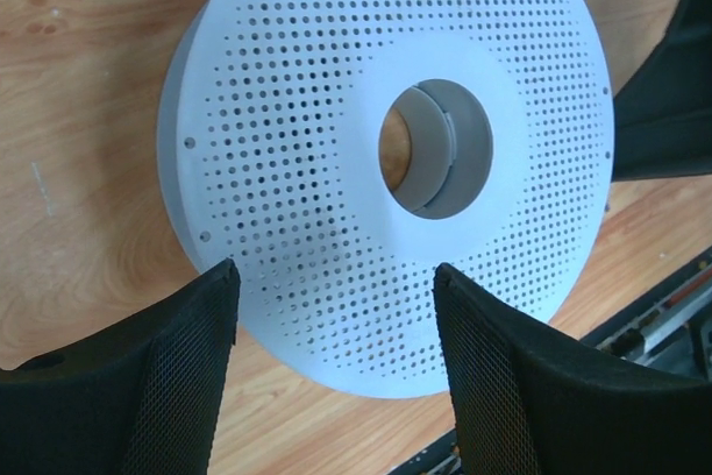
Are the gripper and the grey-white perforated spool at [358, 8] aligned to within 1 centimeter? No
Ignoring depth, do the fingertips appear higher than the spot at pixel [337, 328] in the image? Yes
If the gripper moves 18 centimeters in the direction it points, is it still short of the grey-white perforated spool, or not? No
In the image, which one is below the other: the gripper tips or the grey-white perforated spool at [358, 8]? The gripper tips
